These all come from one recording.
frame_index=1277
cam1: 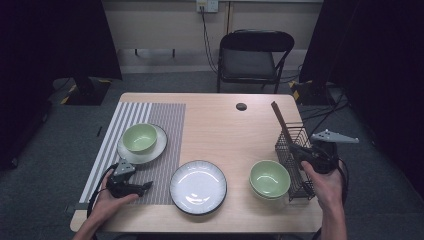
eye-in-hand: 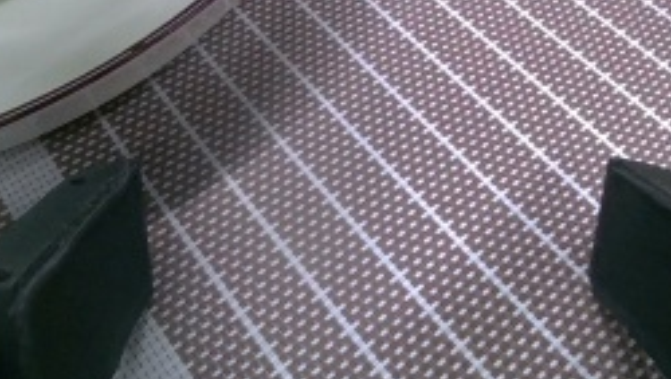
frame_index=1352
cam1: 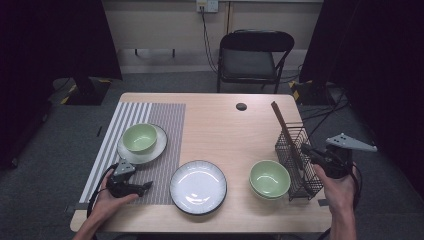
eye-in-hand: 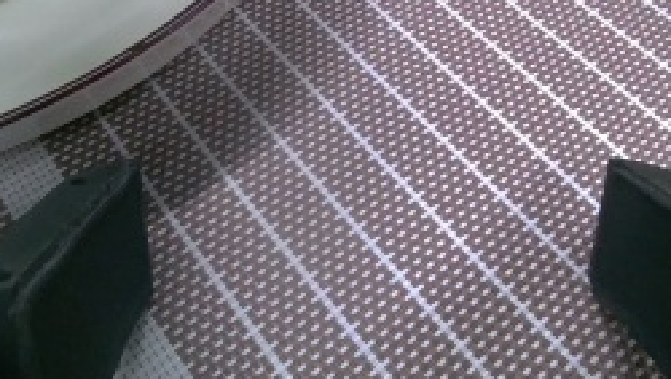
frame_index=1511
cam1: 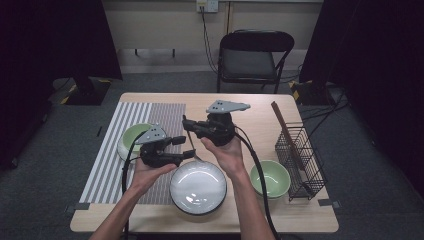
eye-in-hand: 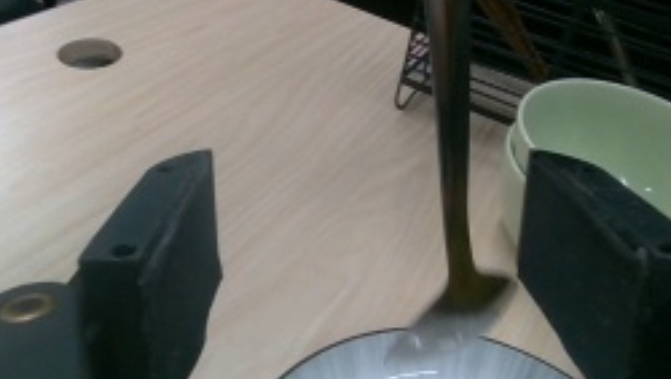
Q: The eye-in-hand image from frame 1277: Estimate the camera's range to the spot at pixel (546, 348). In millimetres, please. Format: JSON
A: {"estimate_mm": 100}
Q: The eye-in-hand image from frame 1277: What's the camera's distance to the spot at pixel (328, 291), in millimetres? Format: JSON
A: {"estimate_mm": 103}
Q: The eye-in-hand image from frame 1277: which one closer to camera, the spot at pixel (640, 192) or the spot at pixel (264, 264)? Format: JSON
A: {"estimate": "spot at pixel (640, 192)"}
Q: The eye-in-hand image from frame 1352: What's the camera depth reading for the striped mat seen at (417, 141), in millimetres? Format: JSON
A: {"estimate_mm": 117}
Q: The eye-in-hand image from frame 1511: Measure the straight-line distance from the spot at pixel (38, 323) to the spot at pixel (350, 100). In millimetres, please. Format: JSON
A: {"estimate_mm": 410}
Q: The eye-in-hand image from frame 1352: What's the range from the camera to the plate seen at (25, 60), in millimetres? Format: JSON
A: {"estimate_mm": 115}
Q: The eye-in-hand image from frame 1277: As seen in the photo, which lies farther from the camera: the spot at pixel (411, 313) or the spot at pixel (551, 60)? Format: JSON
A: {"estimate": "spot at pixel (551, 60)"}
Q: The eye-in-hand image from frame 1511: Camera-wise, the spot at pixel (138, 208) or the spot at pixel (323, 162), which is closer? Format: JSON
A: {"estimate": "spot at pixel (138, 208)"}
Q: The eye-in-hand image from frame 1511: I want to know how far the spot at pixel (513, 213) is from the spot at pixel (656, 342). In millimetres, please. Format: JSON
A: {"estimate_mm": 266}
